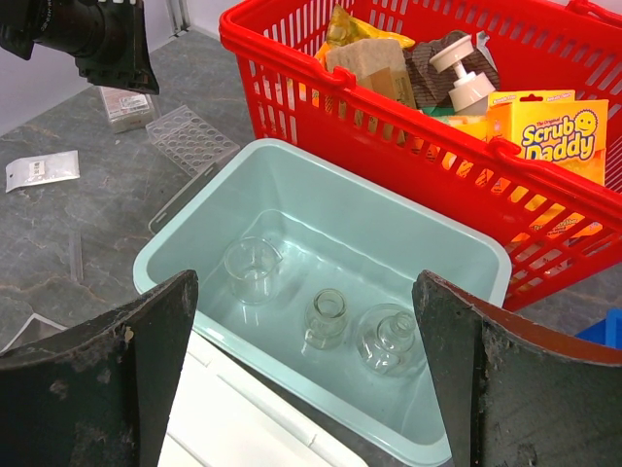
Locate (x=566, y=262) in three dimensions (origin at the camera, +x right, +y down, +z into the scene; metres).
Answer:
(0.236, 0.025, 0.347)

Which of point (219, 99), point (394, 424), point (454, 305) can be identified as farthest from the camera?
point (219, 99)

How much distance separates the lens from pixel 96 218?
51.6cm

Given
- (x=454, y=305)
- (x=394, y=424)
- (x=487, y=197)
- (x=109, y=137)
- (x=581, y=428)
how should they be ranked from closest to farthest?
(x=581, y=428)
(x=454, y=305)
(x=487, y=197)
(x=394, y=424)
(x=109, y=137)

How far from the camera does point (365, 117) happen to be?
1.161 ft

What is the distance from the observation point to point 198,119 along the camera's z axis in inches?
23.57

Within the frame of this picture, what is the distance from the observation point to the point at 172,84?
69.2cm

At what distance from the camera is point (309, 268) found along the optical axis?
19.31 inches

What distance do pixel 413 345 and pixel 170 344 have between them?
31.2 centimetres

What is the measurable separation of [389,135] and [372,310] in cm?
18.6

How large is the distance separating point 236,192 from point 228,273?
107 mm

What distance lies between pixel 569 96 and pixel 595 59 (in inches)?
5.02

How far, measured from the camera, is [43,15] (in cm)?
32.1

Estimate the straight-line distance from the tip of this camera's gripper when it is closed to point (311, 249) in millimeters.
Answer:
350

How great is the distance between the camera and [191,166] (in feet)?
1.833

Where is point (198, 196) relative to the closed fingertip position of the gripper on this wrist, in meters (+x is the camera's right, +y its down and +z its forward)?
(-0.104, -0.055, 0.216)

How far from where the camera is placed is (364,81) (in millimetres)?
406

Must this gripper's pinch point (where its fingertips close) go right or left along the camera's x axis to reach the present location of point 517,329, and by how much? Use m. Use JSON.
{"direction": "right", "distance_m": 0.051}

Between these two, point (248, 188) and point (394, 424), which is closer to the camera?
point (394, 424)

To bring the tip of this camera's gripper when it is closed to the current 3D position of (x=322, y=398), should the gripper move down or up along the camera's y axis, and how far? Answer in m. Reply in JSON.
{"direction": "down", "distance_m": 0.098}

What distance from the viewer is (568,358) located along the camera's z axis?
6.6 cm

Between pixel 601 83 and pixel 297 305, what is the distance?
1.555ft

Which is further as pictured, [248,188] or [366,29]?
[366,29]

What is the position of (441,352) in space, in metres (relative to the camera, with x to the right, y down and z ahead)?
(0.042, 0.037, 0.120)

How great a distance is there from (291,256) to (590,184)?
32.7 cm

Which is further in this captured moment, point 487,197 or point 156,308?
point 487,197

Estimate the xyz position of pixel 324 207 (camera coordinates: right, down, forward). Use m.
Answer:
(0.017, -0.031, 0.440)
